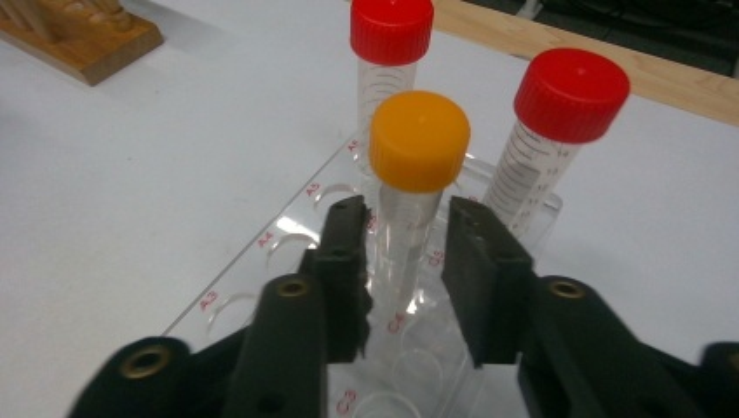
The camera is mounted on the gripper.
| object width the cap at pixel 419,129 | 1.6 centimeters |
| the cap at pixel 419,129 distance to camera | 6.3 centimeters |
